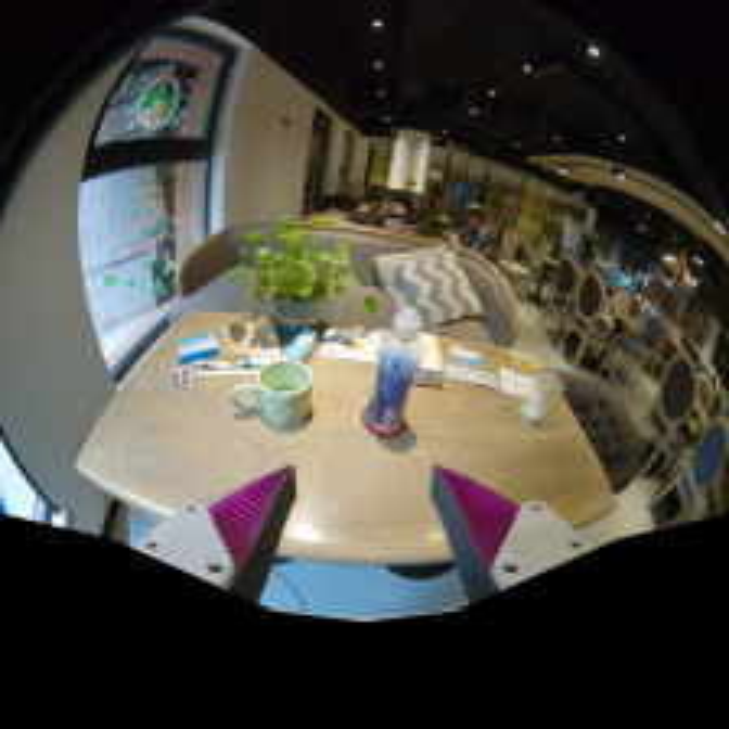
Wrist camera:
What's the distance from my viewpoint to the grey zigzag-patterned cushion at <431, 288>?
1. 274.7 cm 2. 75.2 cm 3. 143.8 cm
3.
What's the distance from my viewpoint to the spot at <496, 219>?
1. 1037.0 cm 2. 297.2 cm 3. 1937.2 cm 4. 555.1 cm
4.
What's the distance from my viewpoint to the green leafy plant at <301, 268>?
1. 124.2 cm 2. 62.3 cm
2.
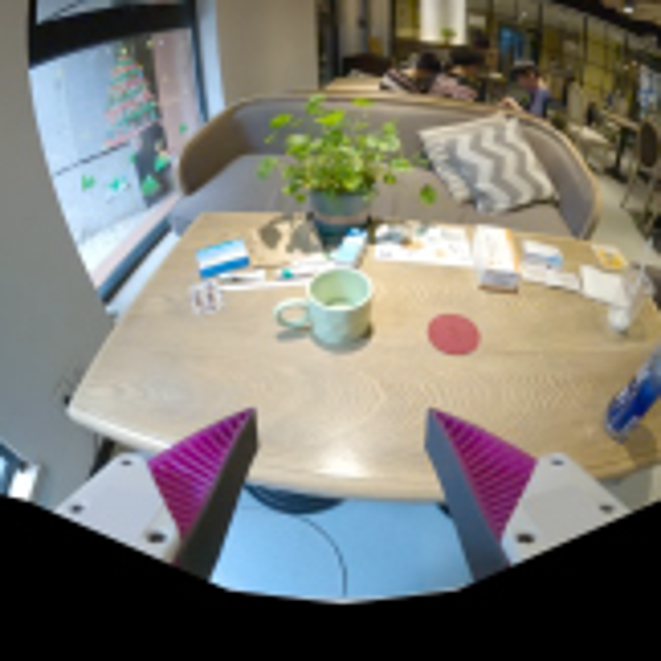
What's the distance from my viewpoint to the pale wooden table at <336, 397>?
1. 204.1 cm 2. 101.5 cm 3. 50.5 cm
3.
What's the distance from my viewpoint to the spot at <605, 87>?
1. 626.7 cm 2. 226.9 cm 3. 136.6 cm 4. 377.1 cm
4.
What's the distance from my viewpoint to the spot at <63, 185>?
1. 92.5 cm 2. 369.6 cm 3. 738.7 cm 4. 184.9 cm
1.
